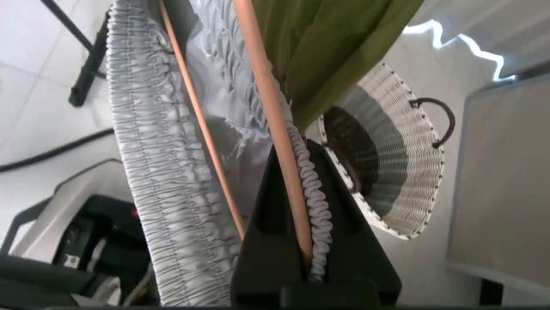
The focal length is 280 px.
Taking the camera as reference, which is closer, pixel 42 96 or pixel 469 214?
pixel 42 96

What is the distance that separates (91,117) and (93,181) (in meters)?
0.361

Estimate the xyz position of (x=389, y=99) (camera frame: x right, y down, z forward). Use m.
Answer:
(0.367, -0.173, 0.866)

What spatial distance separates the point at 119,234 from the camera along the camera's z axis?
31.58 inches

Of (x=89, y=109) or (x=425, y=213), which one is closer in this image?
(x=425, y=213)

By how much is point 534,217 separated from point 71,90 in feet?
5.752

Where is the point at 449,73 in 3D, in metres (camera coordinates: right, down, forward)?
(0.920, -0.423, 1.428)

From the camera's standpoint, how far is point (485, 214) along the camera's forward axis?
1175mm

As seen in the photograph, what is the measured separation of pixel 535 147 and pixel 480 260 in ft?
1.652

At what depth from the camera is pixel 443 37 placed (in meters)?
1.402

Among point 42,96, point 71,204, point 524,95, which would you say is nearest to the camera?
point 71,204

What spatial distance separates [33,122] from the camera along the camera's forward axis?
961 millimetres

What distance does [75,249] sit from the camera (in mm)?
749

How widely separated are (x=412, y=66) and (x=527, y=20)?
1.530 ft

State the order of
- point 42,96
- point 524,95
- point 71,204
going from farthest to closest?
1. point 524,95
2. point 42,96
3. point 71,204

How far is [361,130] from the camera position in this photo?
1078 mm

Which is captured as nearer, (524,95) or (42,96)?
(42,96)

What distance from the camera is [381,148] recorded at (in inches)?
40.66

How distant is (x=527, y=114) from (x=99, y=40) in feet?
5.696

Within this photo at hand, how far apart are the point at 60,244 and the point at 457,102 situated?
1764 millimetres

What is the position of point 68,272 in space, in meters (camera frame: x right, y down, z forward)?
(-0.286, 0.165, 0.379)

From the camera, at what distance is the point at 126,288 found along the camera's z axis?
0.779 metres

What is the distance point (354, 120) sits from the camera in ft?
3.539
